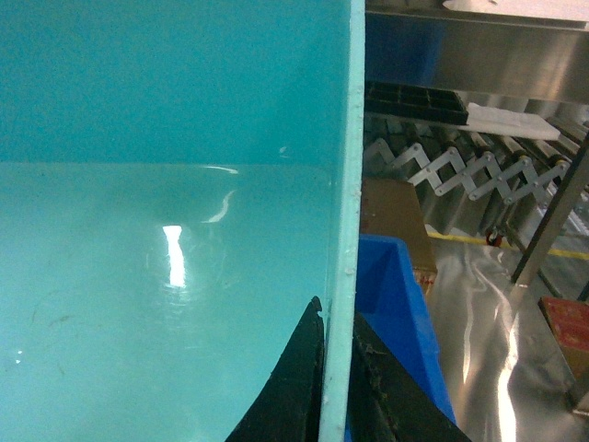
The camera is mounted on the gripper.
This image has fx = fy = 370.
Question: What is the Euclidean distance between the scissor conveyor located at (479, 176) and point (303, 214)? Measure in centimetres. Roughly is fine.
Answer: 123 cm

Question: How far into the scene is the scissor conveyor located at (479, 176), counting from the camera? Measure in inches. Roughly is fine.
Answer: 49 in

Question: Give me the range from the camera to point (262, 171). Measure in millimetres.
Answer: 189 mm

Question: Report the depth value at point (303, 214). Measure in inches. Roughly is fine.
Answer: 7 in

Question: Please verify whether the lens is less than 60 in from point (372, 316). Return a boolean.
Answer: true

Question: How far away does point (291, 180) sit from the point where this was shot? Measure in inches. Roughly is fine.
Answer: 7 in

